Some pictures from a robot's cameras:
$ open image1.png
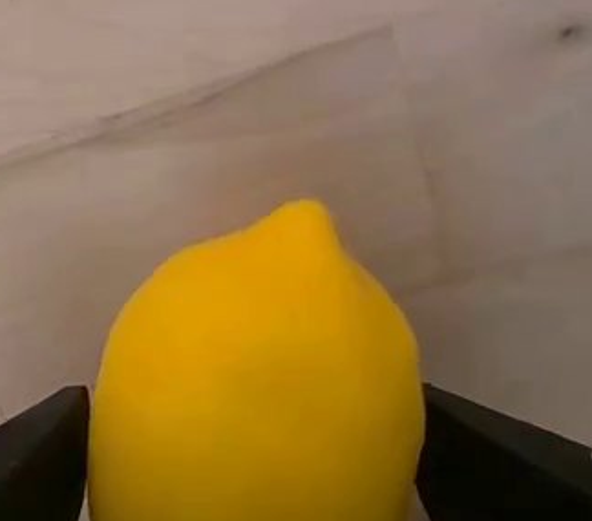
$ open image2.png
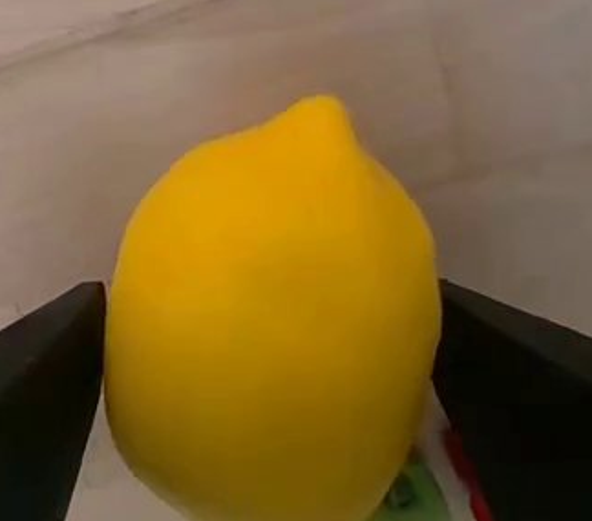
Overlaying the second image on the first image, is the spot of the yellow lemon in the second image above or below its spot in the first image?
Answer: above
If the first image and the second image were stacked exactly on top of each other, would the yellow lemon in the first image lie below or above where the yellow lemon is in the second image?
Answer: below
